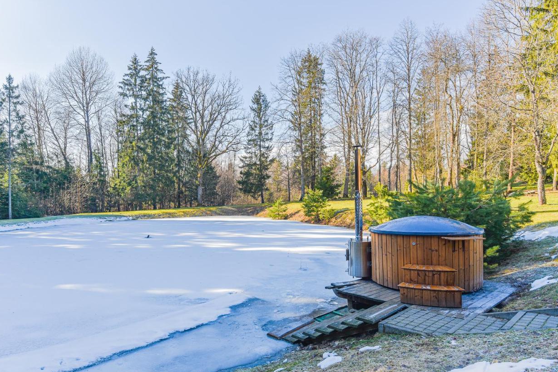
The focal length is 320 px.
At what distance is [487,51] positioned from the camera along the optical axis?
14984 mm

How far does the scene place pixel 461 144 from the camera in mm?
21564

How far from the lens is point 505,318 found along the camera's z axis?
10.1 ft

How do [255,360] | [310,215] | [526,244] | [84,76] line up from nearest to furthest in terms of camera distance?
[255,360], [526,244], [310,215], [84,76]

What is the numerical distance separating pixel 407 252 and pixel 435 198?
86.4 inches

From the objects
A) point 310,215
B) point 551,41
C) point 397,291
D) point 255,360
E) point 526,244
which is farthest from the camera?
point 310,215

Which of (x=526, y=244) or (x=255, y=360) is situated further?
(x=526, y=244)

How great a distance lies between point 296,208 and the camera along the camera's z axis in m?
21.6

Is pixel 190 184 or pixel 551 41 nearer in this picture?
pixel 551 41

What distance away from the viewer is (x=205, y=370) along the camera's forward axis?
9.89ft

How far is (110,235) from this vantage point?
40.4 ft

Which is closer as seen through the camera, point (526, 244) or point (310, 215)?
point (526, 244)

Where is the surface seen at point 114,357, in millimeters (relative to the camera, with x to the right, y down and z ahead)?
(-1648, 1714, 3190)

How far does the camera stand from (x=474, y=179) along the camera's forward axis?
13.9 meters

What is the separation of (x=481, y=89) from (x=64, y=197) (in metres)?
25.8

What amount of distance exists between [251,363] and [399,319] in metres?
1.57

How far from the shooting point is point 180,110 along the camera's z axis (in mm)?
28208

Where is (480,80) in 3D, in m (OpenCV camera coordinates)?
(10.83, -5.71, 17.11)

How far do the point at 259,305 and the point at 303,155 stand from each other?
21.9m

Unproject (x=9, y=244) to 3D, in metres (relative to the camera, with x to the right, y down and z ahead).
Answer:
(-8.48, 1.85, 10.04)

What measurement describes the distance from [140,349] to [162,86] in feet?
89.2

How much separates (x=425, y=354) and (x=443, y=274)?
5.95ft

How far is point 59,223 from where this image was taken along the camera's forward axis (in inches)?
661
